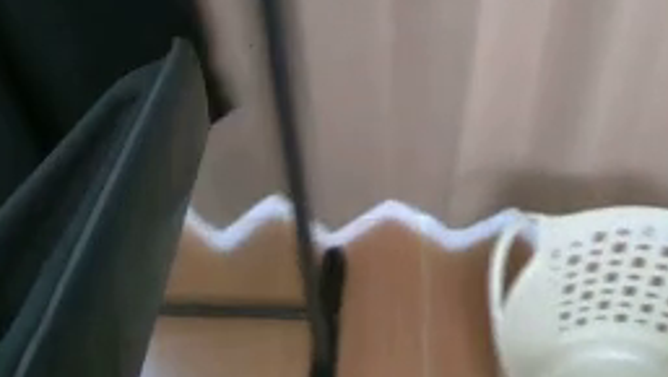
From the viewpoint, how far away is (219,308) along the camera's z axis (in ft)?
4.56

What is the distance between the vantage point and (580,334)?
125.6 centimetres

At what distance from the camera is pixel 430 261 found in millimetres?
1447

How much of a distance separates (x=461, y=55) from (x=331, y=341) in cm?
49.2

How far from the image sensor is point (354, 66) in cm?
120.7

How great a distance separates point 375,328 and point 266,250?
0.25 m

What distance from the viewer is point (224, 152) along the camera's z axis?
1.40 metres

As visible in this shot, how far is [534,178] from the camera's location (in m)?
1.40

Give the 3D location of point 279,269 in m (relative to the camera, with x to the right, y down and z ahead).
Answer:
(-0.087, 0.131, 1.467)

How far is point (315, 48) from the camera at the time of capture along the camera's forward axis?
1.18m

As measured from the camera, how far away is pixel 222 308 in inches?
54.73

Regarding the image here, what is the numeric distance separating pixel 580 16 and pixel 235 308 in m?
0.70

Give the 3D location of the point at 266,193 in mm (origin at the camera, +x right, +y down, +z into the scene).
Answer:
(-111, 4, 1479)

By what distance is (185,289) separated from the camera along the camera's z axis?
56.29 inches

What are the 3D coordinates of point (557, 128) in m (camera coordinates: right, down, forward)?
(0.356, -0.096, 1.306)
